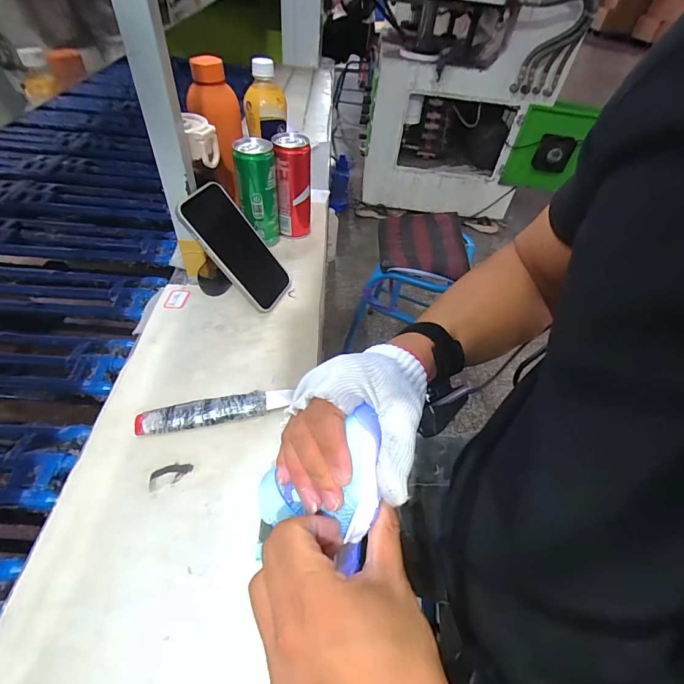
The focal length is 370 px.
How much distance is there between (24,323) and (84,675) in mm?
479

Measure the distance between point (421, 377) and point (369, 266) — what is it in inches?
58.06

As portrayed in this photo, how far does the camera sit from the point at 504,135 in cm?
185.0

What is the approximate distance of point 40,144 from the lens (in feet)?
2.924

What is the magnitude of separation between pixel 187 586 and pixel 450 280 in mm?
854

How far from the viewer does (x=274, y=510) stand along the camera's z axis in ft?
0.872

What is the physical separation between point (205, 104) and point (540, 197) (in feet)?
6.126

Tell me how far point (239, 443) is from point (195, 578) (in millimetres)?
117

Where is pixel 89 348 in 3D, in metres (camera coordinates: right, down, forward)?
(-0.350, 0.009, 0.516)

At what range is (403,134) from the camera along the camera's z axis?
5.799ft

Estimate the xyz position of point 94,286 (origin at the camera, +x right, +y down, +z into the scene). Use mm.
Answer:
(-397, -89, 599)

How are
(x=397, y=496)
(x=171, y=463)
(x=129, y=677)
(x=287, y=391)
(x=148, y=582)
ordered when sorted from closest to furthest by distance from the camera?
1. (x=397, y=496)
2. (x=129, y=677)
3. (x=148, y=582)
4. (x=171, y=463)
5. (x=287, y=391)

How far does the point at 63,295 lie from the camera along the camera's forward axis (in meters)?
0.586

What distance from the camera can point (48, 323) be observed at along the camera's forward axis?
0.545 meters

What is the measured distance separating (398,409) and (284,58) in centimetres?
208.8

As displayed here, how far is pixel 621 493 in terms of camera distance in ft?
0.652

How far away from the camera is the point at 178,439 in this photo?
372 millimetres

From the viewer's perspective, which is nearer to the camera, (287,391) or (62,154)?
(287,391)

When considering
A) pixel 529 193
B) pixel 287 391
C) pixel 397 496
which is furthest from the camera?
pixel 529 193

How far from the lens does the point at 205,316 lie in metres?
0.482

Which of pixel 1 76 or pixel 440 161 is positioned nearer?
pixel 1 76

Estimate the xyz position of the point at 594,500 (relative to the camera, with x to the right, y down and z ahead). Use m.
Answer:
(0.144, 0.090, 0.213)
